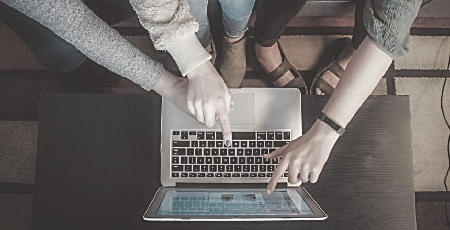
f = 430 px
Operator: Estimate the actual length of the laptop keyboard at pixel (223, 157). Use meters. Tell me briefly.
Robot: Approximately 0.259 m.
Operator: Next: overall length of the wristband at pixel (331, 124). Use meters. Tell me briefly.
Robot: Looks like 0.062 m.
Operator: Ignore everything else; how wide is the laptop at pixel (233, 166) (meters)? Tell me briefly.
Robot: Looks like 0.321 m.
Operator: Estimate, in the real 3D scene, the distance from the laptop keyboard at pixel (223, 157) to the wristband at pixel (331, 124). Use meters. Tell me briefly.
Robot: Approximately 0.239 m.
